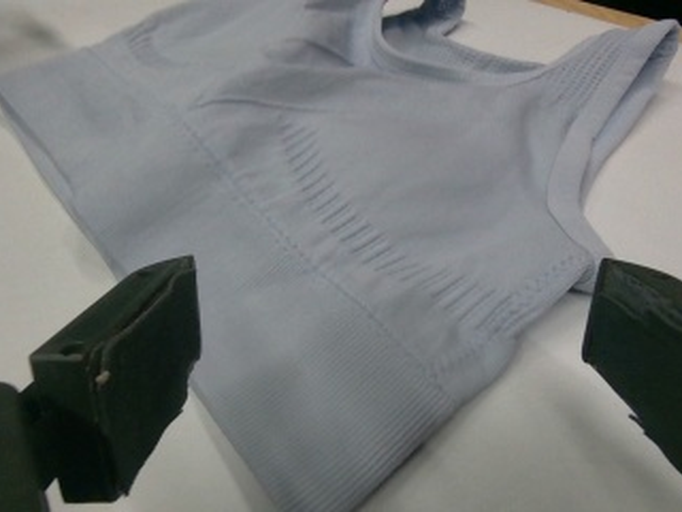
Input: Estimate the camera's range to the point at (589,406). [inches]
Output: I'd say 5.6 in.
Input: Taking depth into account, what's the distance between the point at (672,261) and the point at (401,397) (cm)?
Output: Best guess: 13.1 cm.
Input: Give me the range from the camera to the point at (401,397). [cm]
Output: Estimated at 13.7 cm.
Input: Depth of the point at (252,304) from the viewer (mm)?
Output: About 161 mm.
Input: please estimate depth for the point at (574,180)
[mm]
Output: Looks like 207 mm.
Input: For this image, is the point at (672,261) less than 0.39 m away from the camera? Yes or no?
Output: yes
